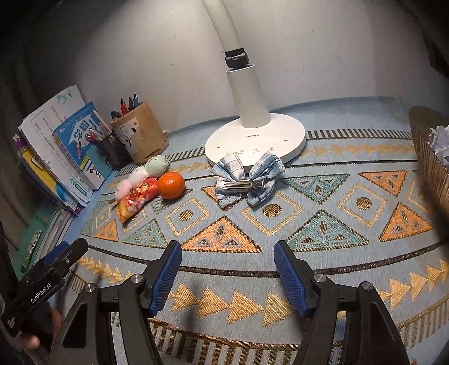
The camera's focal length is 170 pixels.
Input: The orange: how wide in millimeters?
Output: 37 mm
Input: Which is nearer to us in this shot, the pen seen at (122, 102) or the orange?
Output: The orange
